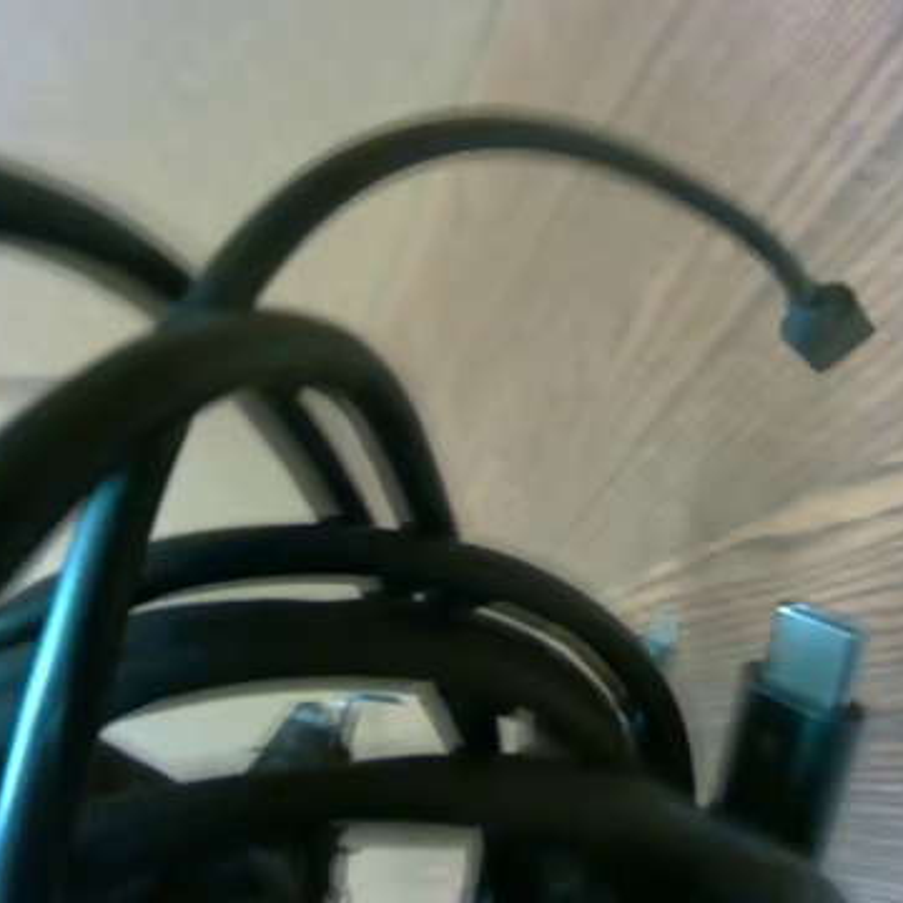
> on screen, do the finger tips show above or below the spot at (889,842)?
Above
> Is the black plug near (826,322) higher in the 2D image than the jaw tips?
Yes
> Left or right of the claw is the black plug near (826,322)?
Right
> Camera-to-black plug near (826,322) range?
Approx. 26.0 centimeters
